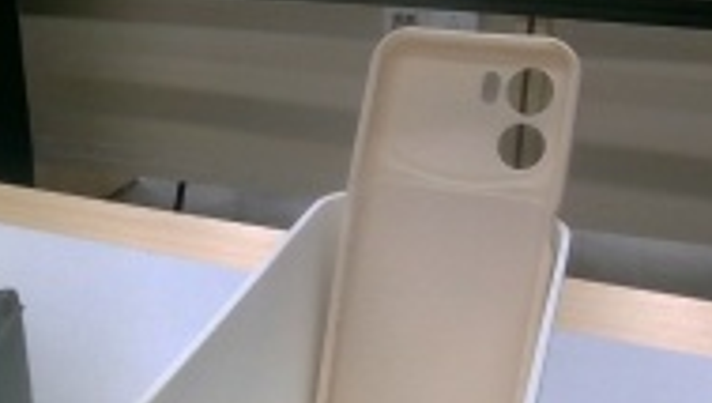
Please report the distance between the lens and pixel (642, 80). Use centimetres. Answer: 142.7 centimetres
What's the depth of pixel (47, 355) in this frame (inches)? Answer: 15.3 inches
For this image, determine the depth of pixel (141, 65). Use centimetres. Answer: 171.3 centimetres
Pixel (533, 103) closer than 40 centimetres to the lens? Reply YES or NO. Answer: YES
